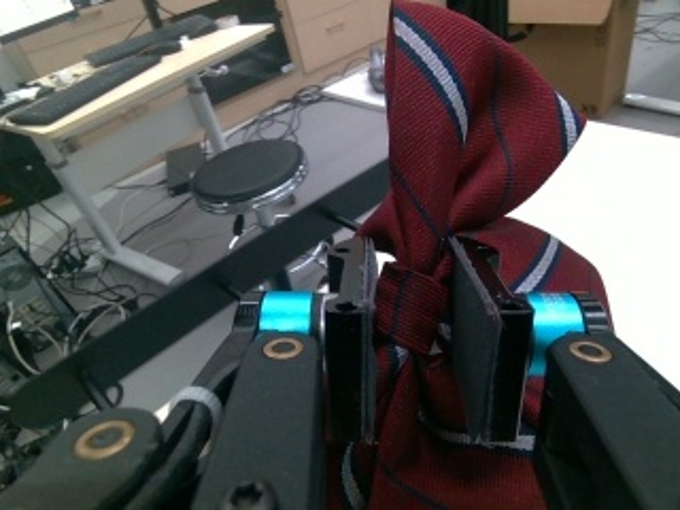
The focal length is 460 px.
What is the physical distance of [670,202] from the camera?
45.8cm

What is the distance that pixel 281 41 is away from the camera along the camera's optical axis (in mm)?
2642

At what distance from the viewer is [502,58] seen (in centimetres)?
10.5

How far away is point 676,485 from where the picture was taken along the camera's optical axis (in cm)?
4.4

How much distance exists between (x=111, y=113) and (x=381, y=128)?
4.422 feet

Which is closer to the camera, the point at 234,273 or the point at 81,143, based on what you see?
the point at 234,273

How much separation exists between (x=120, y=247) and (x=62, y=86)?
0.61 meters

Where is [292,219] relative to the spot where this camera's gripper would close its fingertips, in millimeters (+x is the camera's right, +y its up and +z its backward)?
(-39, 25, -115)

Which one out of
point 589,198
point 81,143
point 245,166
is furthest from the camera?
point 81,143

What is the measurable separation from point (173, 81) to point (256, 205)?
44.9 cm

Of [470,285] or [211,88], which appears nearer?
[470,285]

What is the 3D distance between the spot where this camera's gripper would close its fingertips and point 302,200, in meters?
1.79

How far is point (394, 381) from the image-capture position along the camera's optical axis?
0.10 m

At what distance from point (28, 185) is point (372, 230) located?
8.838ft

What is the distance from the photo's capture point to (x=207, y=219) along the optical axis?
1.93 meters

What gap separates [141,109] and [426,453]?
187.6cm

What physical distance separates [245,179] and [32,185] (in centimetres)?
171.5

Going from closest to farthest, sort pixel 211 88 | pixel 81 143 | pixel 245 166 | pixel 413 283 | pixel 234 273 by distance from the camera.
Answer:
pixel 413 283
pixel 234 273
pixel 245 166
pixel 81 143
pixel 211 88

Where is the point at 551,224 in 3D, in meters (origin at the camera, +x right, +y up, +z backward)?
(0.223, 0.032, -0.473)

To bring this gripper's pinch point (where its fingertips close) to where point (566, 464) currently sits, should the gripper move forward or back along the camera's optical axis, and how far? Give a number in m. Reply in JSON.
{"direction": "back", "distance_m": 0.045}

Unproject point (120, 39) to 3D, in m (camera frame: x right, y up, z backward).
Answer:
(-0.974, 0.958, -2.093)

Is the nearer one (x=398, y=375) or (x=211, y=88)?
(x=398, y=375)

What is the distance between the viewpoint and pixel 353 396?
0.08 meters

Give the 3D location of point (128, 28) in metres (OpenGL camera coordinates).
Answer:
(-0.941, 1.010, -2.100)

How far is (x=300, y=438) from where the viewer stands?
52 millimetres

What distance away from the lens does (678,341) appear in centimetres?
33.8

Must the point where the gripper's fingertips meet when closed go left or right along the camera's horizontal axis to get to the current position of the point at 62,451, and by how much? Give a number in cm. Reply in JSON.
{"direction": "left", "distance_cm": 4.8}
